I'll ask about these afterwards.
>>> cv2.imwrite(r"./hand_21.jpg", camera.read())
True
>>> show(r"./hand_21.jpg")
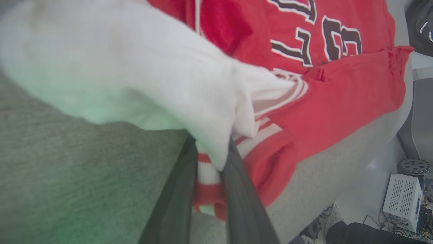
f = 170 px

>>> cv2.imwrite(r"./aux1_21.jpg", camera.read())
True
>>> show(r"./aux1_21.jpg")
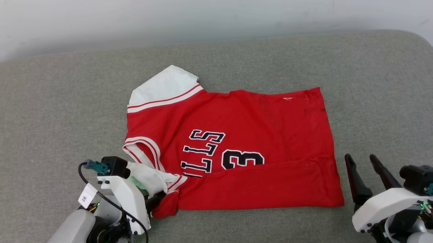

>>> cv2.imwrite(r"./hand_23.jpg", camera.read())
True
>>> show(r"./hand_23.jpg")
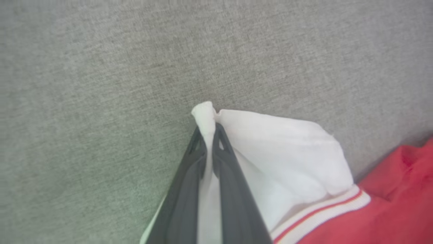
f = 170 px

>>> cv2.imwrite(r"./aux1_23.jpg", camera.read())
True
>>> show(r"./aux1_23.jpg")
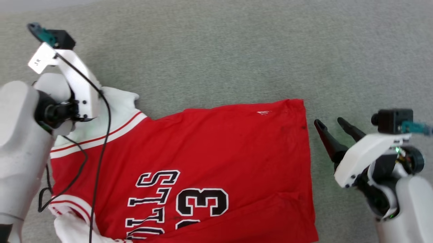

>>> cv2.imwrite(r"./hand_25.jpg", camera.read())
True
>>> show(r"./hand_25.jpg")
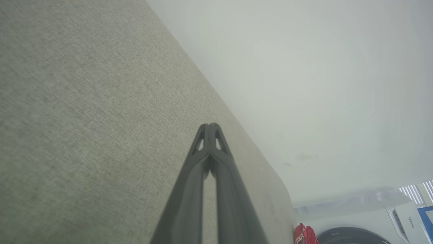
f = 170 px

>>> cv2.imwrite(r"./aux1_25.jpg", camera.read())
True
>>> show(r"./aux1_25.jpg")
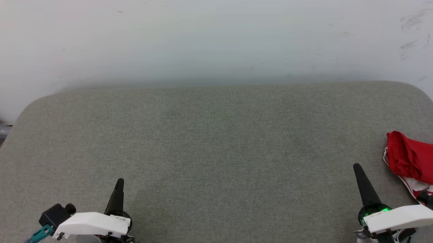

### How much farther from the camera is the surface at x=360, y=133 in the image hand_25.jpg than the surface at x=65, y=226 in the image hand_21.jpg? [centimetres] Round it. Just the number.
63

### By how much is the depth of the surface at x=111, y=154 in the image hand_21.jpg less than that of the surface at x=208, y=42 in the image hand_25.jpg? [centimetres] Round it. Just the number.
49

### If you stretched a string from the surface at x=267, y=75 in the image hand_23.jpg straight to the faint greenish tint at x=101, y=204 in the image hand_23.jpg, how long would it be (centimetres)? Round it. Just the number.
14

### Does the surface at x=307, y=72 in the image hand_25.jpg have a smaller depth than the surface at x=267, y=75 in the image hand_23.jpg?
nope

